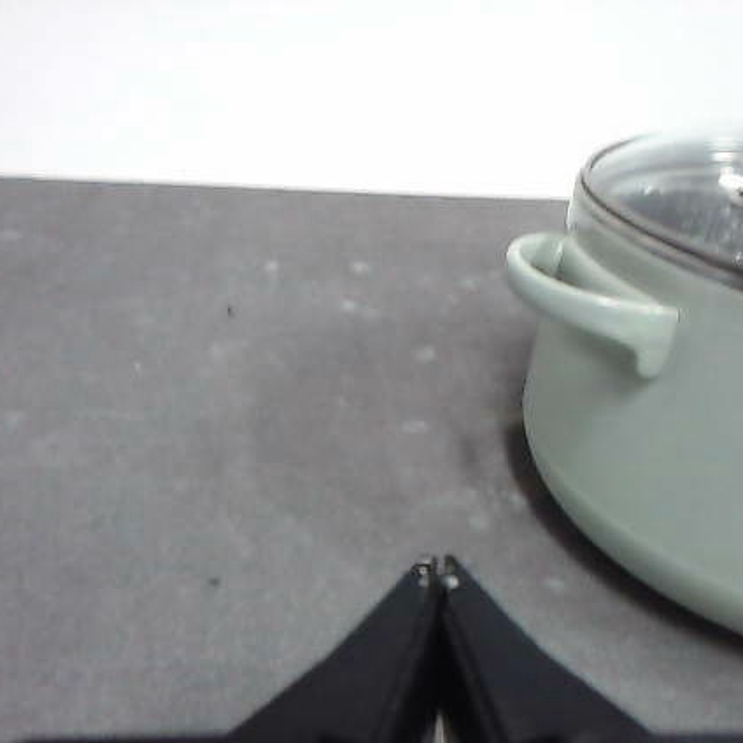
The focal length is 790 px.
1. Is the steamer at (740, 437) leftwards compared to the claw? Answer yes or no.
No.
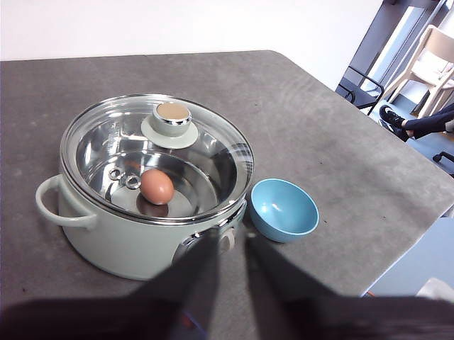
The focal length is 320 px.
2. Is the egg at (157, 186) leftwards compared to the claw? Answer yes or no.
Yes.
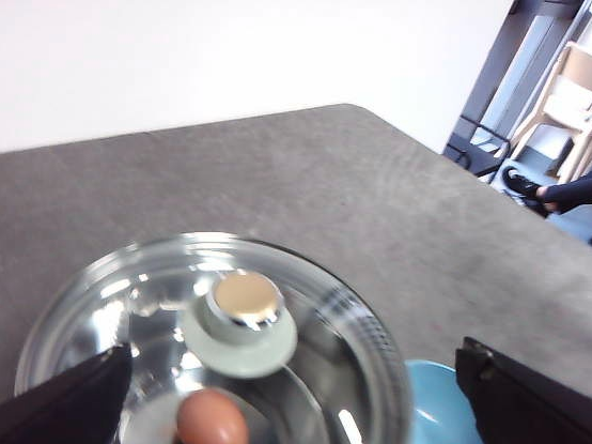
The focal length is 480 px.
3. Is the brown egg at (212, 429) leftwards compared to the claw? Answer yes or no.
Yes.
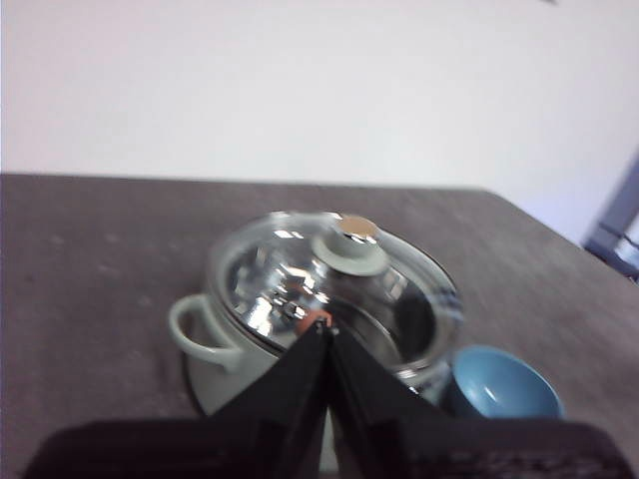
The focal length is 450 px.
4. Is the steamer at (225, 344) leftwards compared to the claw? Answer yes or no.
Yes.
